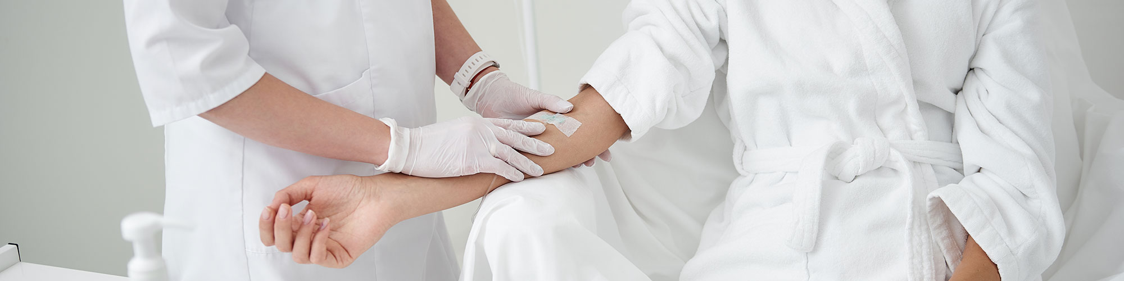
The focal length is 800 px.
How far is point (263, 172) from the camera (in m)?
0.85
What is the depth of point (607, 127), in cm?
100.4
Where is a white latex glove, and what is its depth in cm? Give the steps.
Location: (465, 148)
Edge pixels: (386, 153), (551, 146)
Size in pixels = sqrt((551 - 386)^2 + (153 - 146)^2) = 165 px
True size: about 18.2 cm
Distance from the camera = focal length * true size / size in pixels = 800 * 18.2 / 165 = 88.2 cm
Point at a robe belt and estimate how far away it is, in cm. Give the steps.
Location: (841, 168)
Edge pixels: (744, 171), (957, 146)
Size in pixels = sqrt((957 - 744)^2 + (171 - 146)^2) = 214 px
True size: about 25.8 cm
Distance from the camera = focal length * true size / size in pixels = 800 * 25.8 / 214 = 96.4 cm
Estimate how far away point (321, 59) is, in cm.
85.6
